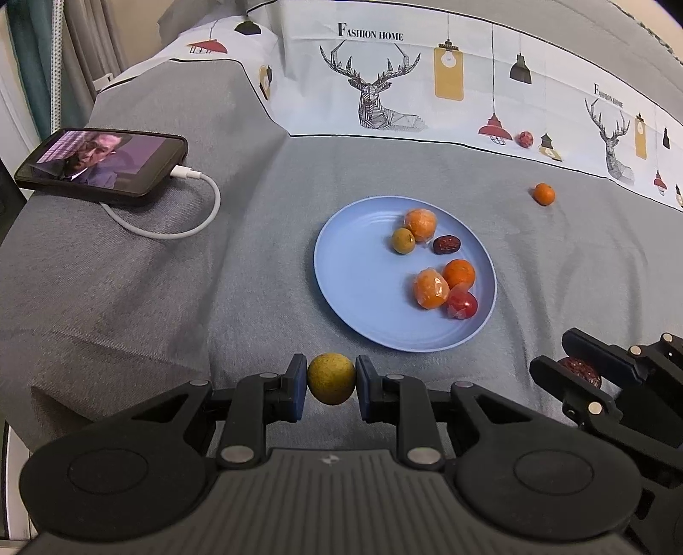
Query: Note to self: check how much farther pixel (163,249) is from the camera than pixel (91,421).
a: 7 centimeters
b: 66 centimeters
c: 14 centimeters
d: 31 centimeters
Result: a
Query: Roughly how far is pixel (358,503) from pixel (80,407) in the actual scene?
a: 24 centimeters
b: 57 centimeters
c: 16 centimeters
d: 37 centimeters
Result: c
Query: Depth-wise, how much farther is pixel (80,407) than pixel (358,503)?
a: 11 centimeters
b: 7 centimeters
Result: b
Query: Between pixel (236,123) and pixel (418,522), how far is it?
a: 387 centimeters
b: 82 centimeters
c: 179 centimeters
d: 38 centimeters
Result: d
